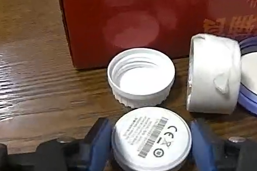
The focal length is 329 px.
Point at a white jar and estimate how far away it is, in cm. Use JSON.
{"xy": [213, 72], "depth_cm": 16.3}
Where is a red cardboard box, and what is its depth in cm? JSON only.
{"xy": [198, 12], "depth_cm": 20.5}
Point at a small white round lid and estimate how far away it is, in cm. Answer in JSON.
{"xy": [152, 142], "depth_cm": 14.8}
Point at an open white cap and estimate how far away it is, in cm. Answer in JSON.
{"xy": [141, 75], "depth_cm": 19.7}
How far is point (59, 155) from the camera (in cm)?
9.1
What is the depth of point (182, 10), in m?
0.20
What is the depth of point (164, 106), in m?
0.20
